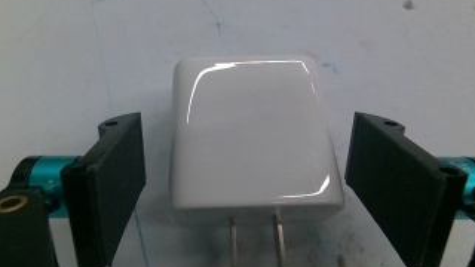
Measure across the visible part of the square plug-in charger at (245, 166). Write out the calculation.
Actual span ≈ 4.4 cm
Edges: (171, 166), (336, 166)
Apparent span = 336 - 171 = 165 px
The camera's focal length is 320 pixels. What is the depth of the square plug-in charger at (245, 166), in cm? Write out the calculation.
Depth = focal length · actual span / apparent span = 320 · 4.4 / 165 = 8.5 cm
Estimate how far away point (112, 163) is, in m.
0.072
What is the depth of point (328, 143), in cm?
8.9
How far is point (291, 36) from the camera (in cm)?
14.4
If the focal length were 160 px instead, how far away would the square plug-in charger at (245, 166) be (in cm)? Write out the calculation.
Depth = focal length · actual span / apparent span = 160 · 4.4 / 165 = 4.3 cm
